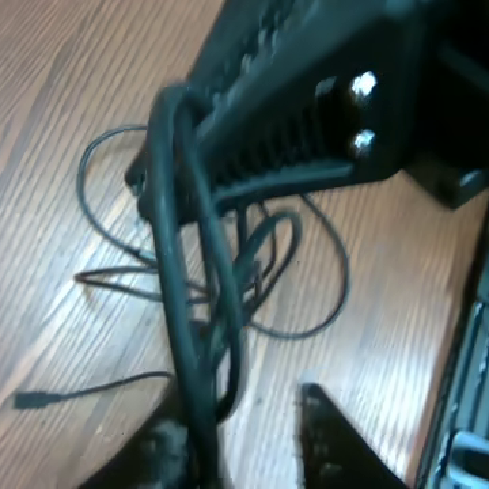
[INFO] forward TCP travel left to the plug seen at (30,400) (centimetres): 19.4
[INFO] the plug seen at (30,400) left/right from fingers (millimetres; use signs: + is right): -183
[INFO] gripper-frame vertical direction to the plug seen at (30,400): down
